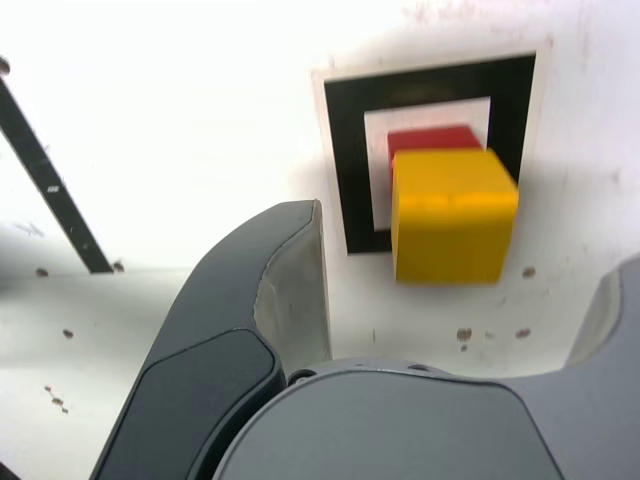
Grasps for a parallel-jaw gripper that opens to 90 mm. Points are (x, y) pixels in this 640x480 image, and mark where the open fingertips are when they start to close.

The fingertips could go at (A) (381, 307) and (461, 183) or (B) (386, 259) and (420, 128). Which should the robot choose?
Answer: B

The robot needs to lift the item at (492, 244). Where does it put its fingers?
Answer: [[340, 200], [543, 210]]

